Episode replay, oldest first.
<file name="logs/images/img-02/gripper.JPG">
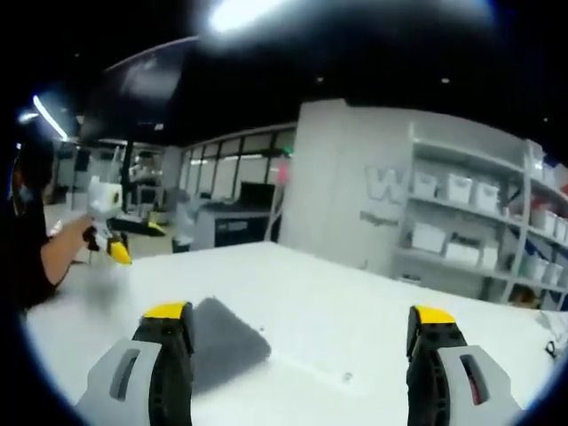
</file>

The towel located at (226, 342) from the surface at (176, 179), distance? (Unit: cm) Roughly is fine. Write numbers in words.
Six hundred fifty-six centimetres.

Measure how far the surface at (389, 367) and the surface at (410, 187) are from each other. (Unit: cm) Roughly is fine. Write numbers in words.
One hundred eighty-eight centimetres.

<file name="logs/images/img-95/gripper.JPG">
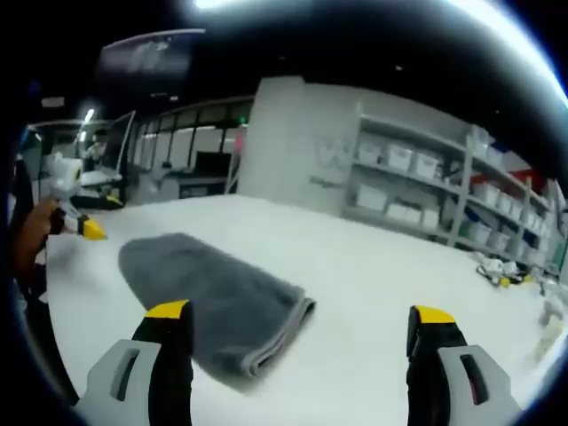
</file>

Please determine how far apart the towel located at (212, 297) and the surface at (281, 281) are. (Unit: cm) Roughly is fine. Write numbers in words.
Twelve centimetres.

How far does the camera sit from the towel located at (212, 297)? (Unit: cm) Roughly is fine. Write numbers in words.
Twenty-two centimetres.

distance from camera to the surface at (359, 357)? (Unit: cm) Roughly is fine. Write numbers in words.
Eighteen centimetres.

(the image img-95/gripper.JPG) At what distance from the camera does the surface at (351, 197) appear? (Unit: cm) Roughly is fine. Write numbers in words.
Two hundred fifty-two centimetres.

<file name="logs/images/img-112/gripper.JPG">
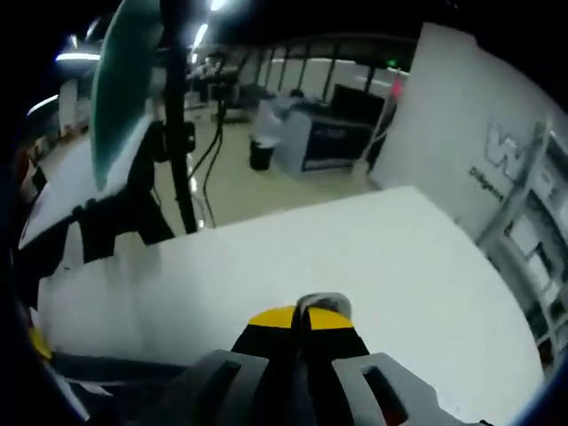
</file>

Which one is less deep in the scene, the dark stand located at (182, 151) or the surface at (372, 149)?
The dark stand located at (182, 151).

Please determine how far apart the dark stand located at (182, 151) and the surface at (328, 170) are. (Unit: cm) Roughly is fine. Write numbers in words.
One hundred ninety-four centimetres.

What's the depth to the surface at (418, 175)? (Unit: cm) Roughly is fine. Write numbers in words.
One hundred eighty-six centimetres.

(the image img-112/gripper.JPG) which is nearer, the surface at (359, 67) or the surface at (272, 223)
The surface at (272, 223).

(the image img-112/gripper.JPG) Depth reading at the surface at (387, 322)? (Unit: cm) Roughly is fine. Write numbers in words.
Twenty-two centimetres.

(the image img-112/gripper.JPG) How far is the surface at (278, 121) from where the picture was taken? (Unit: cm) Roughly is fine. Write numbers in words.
One hundred seventy-eight centimetres.

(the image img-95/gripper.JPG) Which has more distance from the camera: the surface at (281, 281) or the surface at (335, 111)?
The surface at (335, 111).

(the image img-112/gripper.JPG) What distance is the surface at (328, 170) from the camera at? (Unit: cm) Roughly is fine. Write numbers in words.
Two hundred nine centimetres.

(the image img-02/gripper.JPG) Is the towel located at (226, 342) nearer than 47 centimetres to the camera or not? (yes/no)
Yes.

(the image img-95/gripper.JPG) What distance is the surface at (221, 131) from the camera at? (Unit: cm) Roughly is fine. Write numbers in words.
Three hundred fifty-four centimetres.

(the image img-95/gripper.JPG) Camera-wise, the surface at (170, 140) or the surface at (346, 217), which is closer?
The surface at (346, 217).

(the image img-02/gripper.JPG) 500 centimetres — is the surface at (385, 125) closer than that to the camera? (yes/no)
Yes.

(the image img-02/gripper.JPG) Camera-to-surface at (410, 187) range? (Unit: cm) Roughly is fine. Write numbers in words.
One hundred sixty-nine centimetres.

